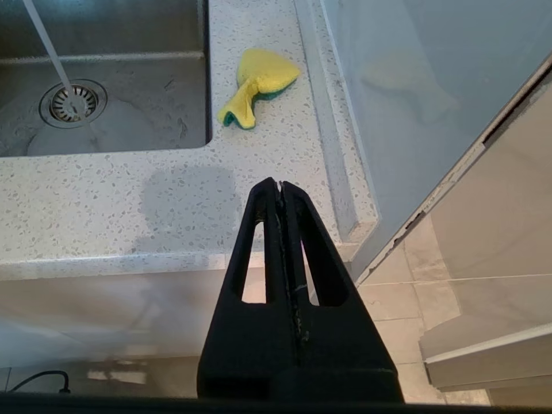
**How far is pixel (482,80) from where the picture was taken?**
approx. 164 mm

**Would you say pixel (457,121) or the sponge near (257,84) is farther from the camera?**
the sponge near (257,84)

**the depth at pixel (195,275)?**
approx. 360 mm

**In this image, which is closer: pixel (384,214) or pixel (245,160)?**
pixel (384,214)

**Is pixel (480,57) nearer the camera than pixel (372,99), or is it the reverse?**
pixel (480,57)

